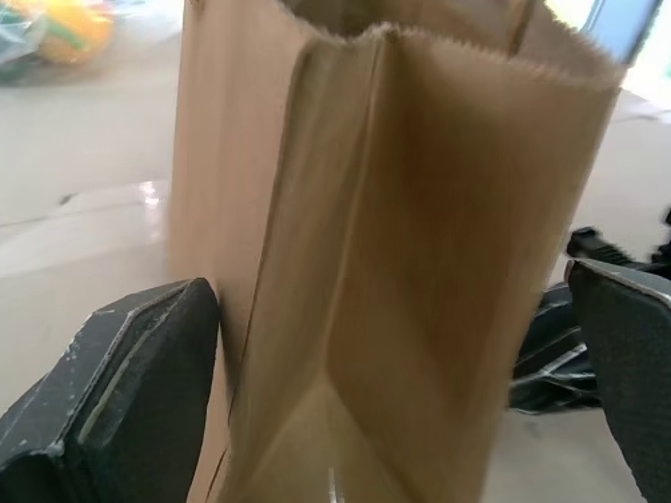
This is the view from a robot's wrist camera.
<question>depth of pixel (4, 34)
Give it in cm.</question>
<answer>37.5 centimetres</answer>
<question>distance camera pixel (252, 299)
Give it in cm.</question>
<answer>8.7 centimetres</answer>
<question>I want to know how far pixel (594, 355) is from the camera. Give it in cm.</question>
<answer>9.0 centimetres</answer>
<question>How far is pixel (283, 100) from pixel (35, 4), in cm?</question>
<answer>43.4 centimetres</answer>
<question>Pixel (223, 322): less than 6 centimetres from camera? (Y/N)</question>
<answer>N</answer>
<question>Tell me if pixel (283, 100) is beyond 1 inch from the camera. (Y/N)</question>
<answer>Y</answer>
